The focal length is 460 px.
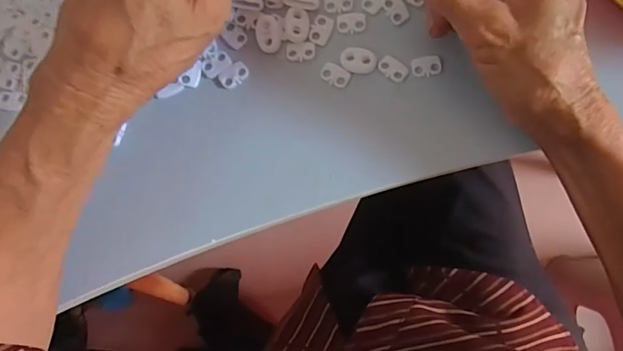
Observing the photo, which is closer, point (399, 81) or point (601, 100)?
point (601, 100)

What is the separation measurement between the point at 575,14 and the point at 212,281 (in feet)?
2.92

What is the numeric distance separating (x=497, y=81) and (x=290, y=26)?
0.13 m

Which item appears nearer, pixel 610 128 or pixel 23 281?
pixel 610 128

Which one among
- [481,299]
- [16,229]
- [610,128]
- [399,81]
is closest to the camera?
[610,128]

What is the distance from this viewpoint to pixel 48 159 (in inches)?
8.86

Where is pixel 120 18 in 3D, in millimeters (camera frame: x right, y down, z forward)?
(-83, -69, 218)

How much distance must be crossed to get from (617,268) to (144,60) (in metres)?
0.26

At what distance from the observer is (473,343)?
0.35 meters

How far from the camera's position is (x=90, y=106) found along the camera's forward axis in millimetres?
224

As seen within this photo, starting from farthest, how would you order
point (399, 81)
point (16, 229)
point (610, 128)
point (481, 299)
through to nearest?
1. point (481, 299)
2. point (399, 81)
3. point (16, 229)
4. point (610, 128)

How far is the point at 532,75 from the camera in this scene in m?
0.21

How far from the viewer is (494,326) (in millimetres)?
354

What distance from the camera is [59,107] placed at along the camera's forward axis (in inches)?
8.88

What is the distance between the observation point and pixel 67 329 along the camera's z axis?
1.00 m

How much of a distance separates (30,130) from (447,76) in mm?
219

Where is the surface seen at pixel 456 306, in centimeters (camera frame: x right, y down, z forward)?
(12.6, 11.4, 38.0)

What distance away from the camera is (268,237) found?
1.00 metres

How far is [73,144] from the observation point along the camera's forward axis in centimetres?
22.7

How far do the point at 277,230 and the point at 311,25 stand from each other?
748 mm

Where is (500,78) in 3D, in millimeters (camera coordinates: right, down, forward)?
(93, -48, 218)

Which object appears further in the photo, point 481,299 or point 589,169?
point 481,299

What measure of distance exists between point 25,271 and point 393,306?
9.94 inches
